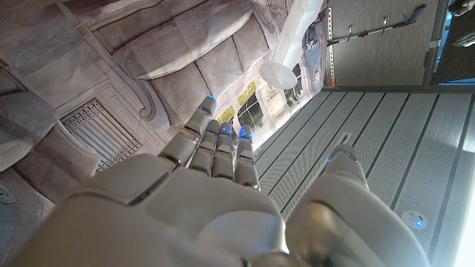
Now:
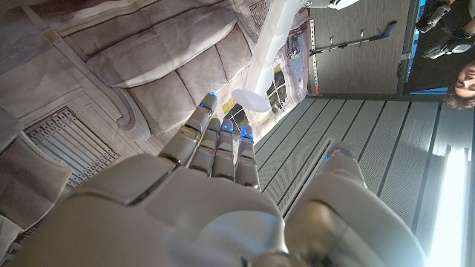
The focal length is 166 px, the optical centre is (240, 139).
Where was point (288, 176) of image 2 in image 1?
[301, 171]
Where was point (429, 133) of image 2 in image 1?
[459, 128]
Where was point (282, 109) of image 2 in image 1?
[297, 101]
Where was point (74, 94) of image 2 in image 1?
[102, 86]
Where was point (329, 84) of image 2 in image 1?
[346, 76]
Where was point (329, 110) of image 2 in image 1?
[345, 104]
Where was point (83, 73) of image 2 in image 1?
[110, 65]
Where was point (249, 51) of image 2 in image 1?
[265, 42]
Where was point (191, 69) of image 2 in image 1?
[209, 61]
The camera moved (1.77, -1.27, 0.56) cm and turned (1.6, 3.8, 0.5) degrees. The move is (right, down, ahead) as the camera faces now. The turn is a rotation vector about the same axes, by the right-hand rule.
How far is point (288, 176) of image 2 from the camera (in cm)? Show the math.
Match in image 1: (301, 171)
Lens distortion: small
Corrected for the turn = (301, 171) rotated by (-1.6, -3.8, -0.5) degrees = (289, 175)
Parallax in x = 289 - 288 = 1 px, too small to triangulate
Depth ≈ 160.3 cm
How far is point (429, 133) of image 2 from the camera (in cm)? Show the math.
Match in image 1: (459, 128)
Lens distortion: small
Corrected for the turn = (459, 128) rotated by (-1.6, -3.8, -0.5) degrees = (431, 132)
Parallax in x = 431 - 429 = 2 px, too small to triangulate
Depth ≈ 137.6 cm
